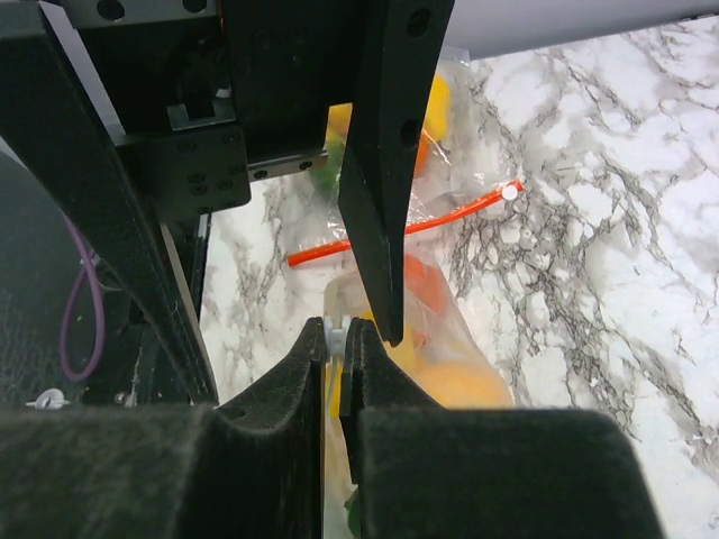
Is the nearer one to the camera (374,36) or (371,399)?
(371,399)

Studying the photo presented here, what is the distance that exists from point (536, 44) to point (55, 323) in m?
0.750

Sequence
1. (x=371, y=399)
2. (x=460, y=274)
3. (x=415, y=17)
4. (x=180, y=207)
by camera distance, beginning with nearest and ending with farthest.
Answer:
(x=371, y=399), (x=415, y=17), (x=180, y=207), (x=460, y=274)

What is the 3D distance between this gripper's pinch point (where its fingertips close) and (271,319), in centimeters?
35.4

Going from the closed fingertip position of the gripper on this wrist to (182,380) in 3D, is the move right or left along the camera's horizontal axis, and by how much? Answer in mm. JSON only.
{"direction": "left", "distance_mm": 51}

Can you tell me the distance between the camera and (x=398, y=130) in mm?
139

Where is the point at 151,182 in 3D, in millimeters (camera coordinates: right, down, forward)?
(-73, -31, 153)

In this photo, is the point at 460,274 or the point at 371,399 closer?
the point at 371,399

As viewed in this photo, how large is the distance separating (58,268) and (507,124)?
0.606m

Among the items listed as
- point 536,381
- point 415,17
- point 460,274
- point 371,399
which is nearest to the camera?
point 371,399

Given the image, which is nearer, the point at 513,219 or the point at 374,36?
the point at 374,36

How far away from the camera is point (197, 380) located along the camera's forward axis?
0.469 feet

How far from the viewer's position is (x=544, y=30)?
62.3cm

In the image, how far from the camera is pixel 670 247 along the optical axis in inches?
17.66

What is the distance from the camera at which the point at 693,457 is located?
363 millimetres

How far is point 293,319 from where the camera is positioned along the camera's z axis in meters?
0.484

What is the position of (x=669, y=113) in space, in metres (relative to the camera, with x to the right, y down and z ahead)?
(0.369, -0.189, 0.525)

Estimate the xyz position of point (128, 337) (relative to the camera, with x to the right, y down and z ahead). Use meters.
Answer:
(-0.268, 0.076, 0.505)

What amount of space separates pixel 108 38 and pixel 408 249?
1.327 ft

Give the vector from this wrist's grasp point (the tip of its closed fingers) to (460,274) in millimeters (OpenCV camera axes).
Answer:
(112, -15, 326)

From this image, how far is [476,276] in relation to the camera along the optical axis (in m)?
0.471

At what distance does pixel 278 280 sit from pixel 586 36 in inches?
22.15

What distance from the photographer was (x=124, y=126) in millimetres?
138

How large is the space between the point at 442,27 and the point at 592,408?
1.247 feet

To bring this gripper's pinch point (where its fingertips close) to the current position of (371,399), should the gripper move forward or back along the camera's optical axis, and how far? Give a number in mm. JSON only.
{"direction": "back", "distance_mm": 69}

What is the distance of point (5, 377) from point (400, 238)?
569 millimetres

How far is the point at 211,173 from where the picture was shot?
161 mm
